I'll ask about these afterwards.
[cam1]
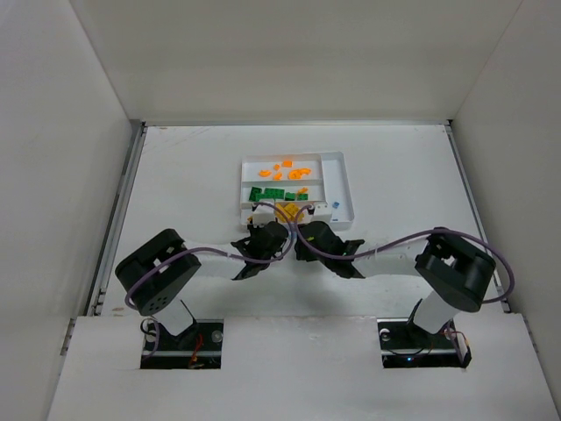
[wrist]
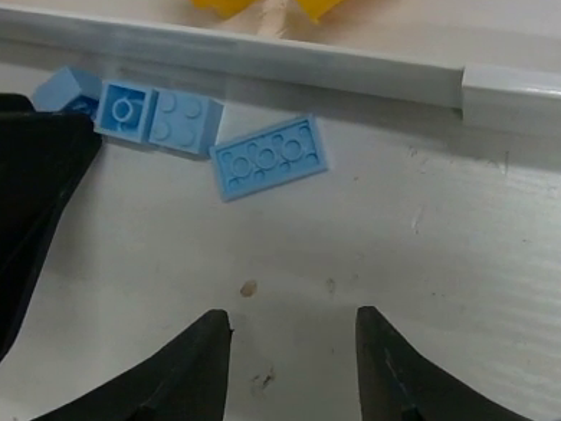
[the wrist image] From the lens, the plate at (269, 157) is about 160 millimetres away.
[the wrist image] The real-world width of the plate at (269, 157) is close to 16 millimetres.
